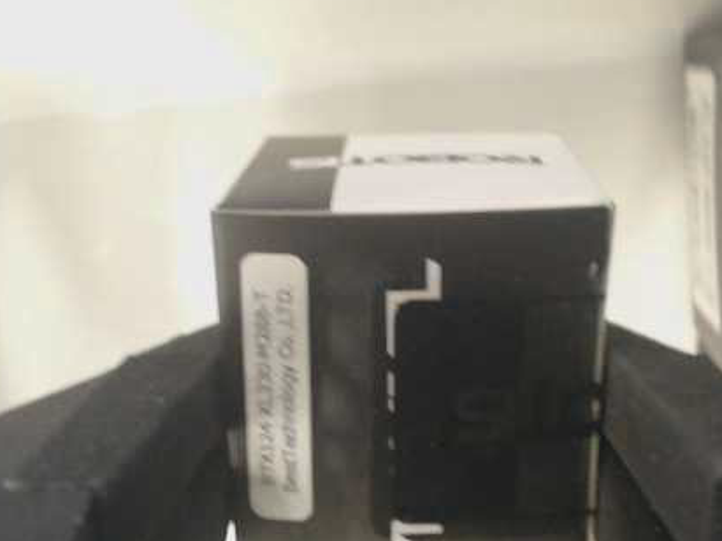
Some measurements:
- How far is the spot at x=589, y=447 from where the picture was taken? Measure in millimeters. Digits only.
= 131
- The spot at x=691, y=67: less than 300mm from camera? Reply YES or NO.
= YES
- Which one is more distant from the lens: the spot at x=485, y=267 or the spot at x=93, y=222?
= spot at x=93, y=222
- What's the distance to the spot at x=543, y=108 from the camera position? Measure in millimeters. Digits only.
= 208
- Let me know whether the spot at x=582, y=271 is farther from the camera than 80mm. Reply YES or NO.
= YES
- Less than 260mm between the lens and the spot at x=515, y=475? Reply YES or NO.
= YES
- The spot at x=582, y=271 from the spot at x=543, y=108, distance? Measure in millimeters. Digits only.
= 88
